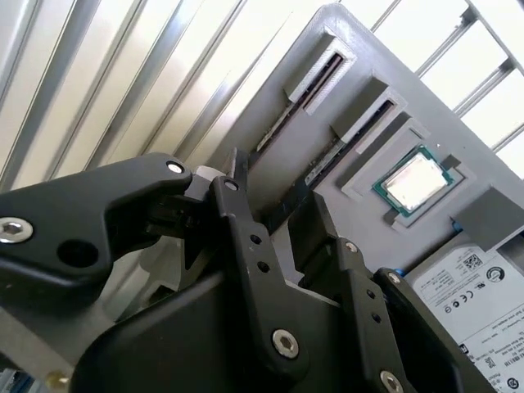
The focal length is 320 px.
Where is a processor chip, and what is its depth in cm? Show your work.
Position in the image: (417, 178)
Edge pixels: (389, 203), (436, 162)
Size in the image = sqrt((436 - 389)**2 + (203 - 162)**2) = 62 px
Physical size ~ 3.6 cm
Distance = focal length * physical size / size in the image = 320 * 3.6 / 62 = 18.6 cm
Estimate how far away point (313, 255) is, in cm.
13.3
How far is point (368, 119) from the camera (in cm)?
16.8
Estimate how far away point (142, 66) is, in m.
0.175
